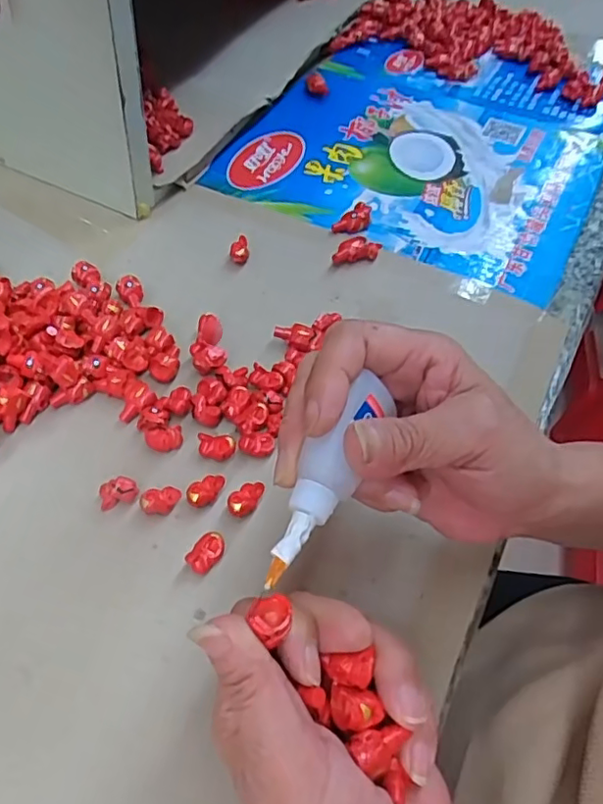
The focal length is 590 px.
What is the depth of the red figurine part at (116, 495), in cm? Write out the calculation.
Endpoints: (99, 497), (137, 485)
True size ≈ 2.1 cm
Size in the image = √((137 − 99)² + (497 − 485)²) = 40 px
Distance from the camera = focal length × true size ÷ size in the image = 590 × 2.1 ÷ 40 = 31.0 cm
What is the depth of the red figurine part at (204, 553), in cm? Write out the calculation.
Endpoints: (222, 536), (190, 568)
True size ≈ 2.3 cm
Size in the image = √((222 − 190)² + (568 − 536)²) = 45 px
Distance from the camera = focal length × true size ÷ size in the image = 590 × 2.3 ÷ 45 = 30.2 cm
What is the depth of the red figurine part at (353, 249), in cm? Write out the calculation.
Endpoints: (332, 255), (381, 247)
True size ≈ 3.6 cm
Size in the image = √((381 − 332)² + (255 − 247)²) = 50 px
Distance from the camera = focal length × true size ÷ size in the image = 590 × 3.6 ÷ 50 = 42.5 cm
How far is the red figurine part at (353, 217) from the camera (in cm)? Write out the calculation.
Endpoints: (334, 233), (365, 203)
True size ≈ 3.4 cm
Size in the image = √((365 − 334)² + (233 − 203)²) = 43 px
Distance from the camera = focal length × true size ÷ size in the image = 590 × 3.4 ÷ 43 = 46.7 cm
